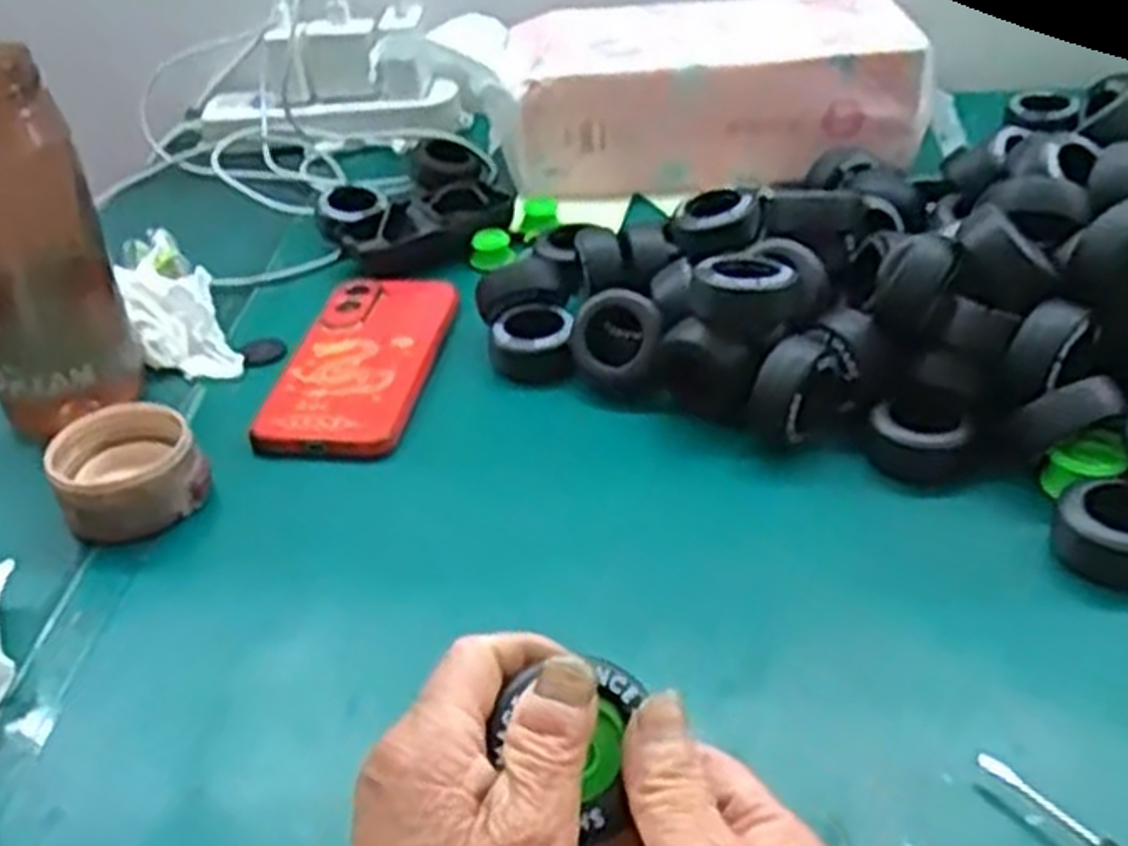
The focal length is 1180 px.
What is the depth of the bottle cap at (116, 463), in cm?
56.7
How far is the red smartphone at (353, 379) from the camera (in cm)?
65.0
